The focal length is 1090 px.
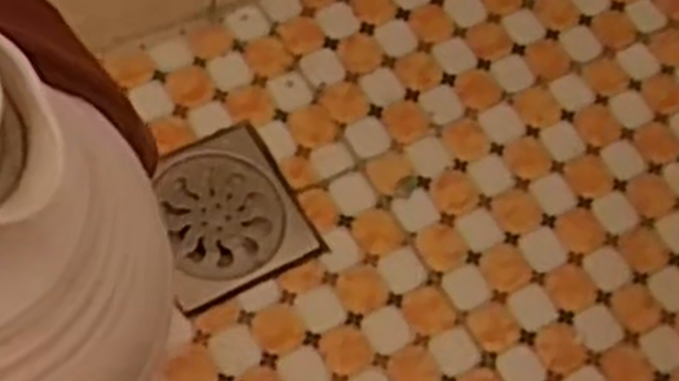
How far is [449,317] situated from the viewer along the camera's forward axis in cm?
67.5

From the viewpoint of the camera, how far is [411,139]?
0.73m

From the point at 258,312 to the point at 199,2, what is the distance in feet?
0.72

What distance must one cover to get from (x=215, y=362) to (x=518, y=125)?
265 millimetres

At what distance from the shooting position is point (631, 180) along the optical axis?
0.74 metres

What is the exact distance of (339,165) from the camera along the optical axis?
2.337ft

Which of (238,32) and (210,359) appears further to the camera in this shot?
(238,32)

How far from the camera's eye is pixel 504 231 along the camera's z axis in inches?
27.96

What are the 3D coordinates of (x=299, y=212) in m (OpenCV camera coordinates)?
(-0.026, 0.014, 0.692)

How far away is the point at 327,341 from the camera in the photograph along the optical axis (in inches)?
25.76

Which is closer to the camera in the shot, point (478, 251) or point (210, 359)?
point (210, 359)

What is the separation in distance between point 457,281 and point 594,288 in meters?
0.09

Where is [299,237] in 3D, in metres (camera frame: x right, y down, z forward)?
(-0.026, 0.029, 0.685)

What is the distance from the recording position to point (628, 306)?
700mm

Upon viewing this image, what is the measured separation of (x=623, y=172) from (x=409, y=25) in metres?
0.17

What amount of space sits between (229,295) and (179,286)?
0.100ft

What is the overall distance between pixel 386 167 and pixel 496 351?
138 mm

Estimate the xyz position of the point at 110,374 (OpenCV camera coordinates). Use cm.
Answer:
(-7.0, 5.6, 32.7)

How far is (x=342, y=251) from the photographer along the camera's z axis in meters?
0.68

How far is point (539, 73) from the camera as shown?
0.77 m
